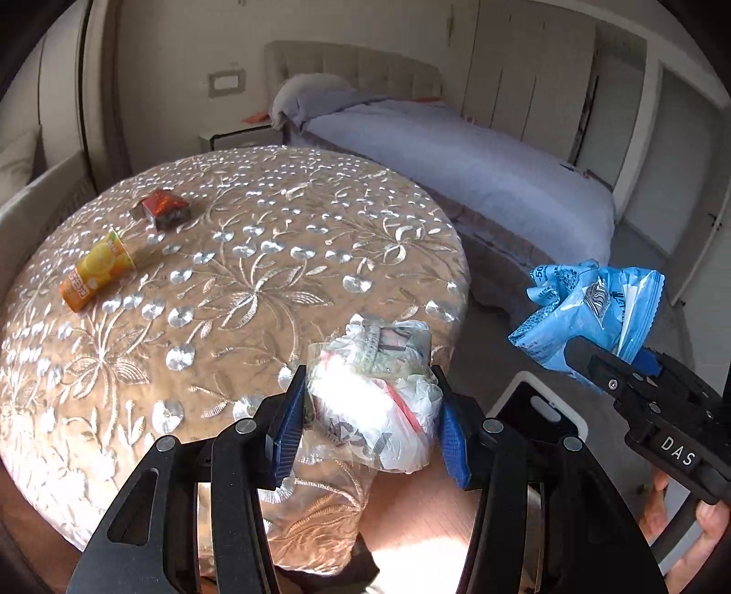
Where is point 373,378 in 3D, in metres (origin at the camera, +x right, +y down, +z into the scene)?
(0.002, 0.022, 0.082)

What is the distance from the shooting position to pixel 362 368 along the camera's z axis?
8.4cm

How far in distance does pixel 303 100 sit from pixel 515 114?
2.570 m

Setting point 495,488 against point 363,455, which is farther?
point 363,455

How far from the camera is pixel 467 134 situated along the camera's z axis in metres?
1.290

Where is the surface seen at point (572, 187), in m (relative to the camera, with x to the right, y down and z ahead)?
(0.881, -0.510, 0.890)

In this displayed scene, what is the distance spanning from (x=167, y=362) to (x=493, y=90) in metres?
3.824

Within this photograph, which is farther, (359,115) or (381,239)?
(359,115)

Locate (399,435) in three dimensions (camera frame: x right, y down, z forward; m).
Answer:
(0.010, 0.038, 0.076)

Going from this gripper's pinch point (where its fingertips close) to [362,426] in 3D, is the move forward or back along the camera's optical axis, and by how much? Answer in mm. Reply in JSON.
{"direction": "back", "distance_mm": 53}

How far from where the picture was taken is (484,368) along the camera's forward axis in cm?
83.3

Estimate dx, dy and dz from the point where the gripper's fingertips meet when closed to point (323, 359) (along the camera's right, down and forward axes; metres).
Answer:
(-0.014, -0.017, -0.040)

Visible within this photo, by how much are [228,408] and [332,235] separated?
0.200 m

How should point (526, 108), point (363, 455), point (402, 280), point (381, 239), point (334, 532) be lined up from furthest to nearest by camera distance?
point (526, 108) → point (381, 239) → point (402, 280) → point (334, 532) → point (363, 455)

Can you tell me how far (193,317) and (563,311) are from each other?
24.8 centimetres

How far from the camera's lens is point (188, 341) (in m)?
0.174

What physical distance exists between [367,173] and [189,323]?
37.4 centimetres

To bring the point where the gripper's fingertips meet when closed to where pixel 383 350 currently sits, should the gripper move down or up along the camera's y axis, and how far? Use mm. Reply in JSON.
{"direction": "up", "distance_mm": 20}

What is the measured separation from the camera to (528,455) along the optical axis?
0.062 metres

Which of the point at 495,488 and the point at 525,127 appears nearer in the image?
the point at 495,488

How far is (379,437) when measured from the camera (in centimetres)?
7.6

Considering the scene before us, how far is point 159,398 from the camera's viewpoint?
0.138 meters

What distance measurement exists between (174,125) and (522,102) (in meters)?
3.382

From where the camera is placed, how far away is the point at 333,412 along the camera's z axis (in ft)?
0.266

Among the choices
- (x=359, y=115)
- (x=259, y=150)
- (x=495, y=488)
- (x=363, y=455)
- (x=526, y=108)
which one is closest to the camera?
(x=495, y=488)

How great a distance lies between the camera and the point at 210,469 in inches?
2.39

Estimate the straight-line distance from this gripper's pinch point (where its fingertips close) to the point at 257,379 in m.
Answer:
0.074
